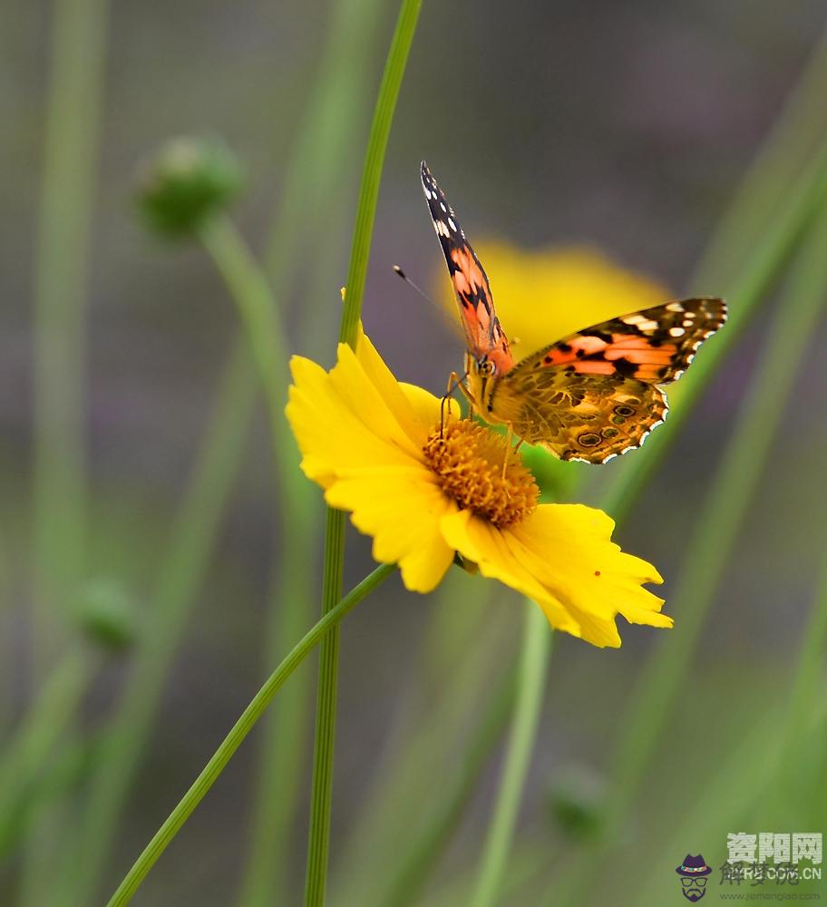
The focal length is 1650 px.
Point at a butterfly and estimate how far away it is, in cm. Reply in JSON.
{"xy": [574, 368], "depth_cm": 19.5}
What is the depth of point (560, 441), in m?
0.199
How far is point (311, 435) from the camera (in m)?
0.156
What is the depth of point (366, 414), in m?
0.169
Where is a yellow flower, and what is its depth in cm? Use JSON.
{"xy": [458, 497], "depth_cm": 17.8}
